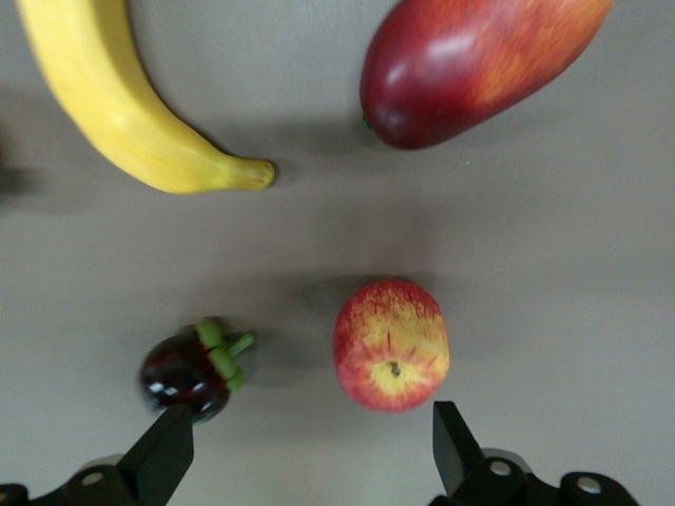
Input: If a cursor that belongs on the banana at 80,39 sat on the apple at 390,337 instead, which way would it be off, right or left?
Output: Right
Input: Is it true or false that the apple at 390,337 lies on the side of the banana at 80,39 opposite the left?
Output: True
